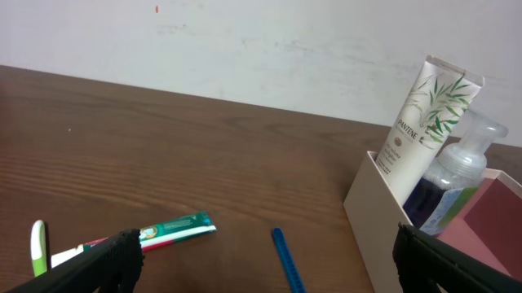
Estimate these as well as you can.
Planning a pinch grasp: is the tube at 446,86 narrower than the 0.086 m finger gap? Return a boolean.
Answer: true
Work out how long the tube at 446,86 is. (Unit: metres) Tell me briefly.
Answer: close to 0.124 m
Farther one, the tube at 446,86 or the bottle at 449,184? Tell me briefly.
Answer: Looks like the bottle.
